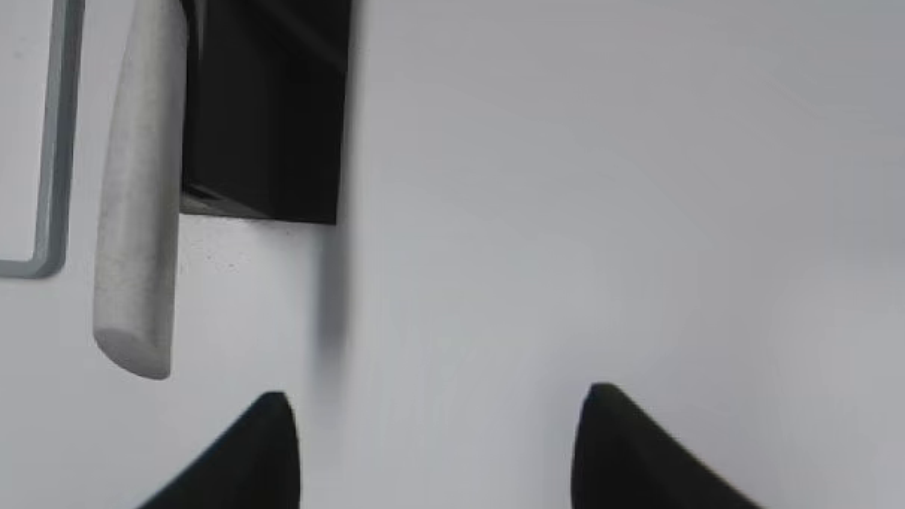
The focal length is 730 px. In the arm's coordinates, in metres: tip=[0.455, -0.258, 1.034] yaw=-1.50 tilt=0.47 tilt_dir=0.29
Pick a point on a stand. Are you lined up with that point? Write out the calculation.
Stand: at (271, 100)
Going straight down, the gripper lands at: (484, 362)
Error right in the image ~ -0.093 m
Error up in the image ~ 0.121 m
Image right, in the arm's axes = (cos(yaw), sin(yaw)) = (cos(-1.50), sin(-1.50)) = (0.071, -0.997)
Image up, in the arm's axes = (-sin(yaw), cos(yaw)) = (0.997, 0.071)
Move = error right * image right + error up * image up = -0.093 * (0.071, -0.997) + 0.121 * (0.997, 0.071) = (0.114, 0.101) m
Target = tip + move = (0.455, -0.258) + (0.114, 0.101) = (0.569, -0.157) m
Length of the move = sqrt(0.114**2 + 0.101**2) = 0.152 m
Lined up (within 0.02 m)? 0.152 >= 0.02, so no
